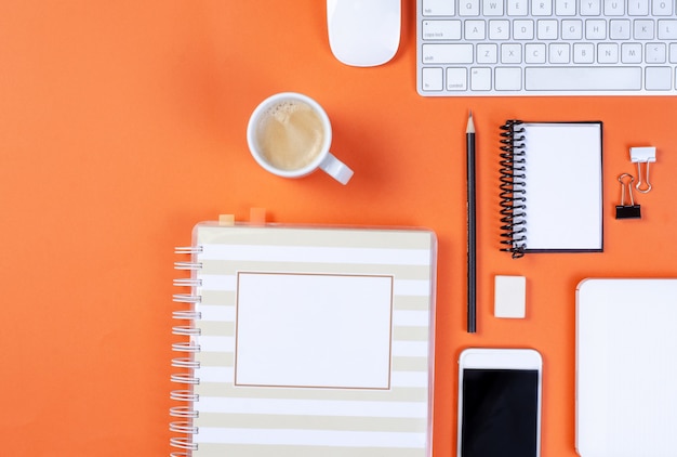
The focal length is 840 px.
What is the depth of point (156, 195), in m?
0.670
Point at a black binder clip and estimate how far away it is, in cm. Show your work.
Position in the image: (632, 206)
Endpoints: (625, 173), (628, 218)
Span in the image = sqrt((628 - 625)^2 + (218 - 173)^2) = 45 px
Physical span ≈ 3.5 cm
Distance from the camera = focal length * physical span / span in the image = 840 * 3.5 / 45 = 65.3 cm
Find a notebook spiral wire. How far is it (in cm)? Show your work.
Position in the image: (513, 188)
Endpoints: (512, 120), (514, 258)
Span in the image = sqrt((514 - 512)^2 + (258 - 120)^2) = 138 px
Physical span ≈ 10.8 cm
Distance from the camera = focal length * physical span / span in the image = 840 * 10.8 / 138 = 65.7 cm
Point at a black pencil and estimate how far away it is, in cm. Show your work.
Position in the image: (472, 226)
Endpoints: (472, 112), (474, 333)
Span in the image = sqrt((474 - 472)^2 + (333 - 112)^2) = 221 px
Physical span ≈ 17.3 cm
Distance from the camera = focal length * physical span / span in the image = 840 * 17.3 / 221 = 65.8 cm
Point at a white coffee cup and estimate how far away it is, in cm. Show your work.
Position in the image: (293, 138)
Endpoints: (255, 108), (349, 179)
Span in the image = sqrt((349 - 255)^2 + (179 - 108)^2) = 118 px
Physical span ≈ 8.9 cm
Distance from the camera = focal length * physical span / span in the image = 840 * 8.9 / 118 = 63.4 cm
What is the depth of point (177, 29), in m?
0.667
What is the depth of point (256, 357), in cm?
64.6
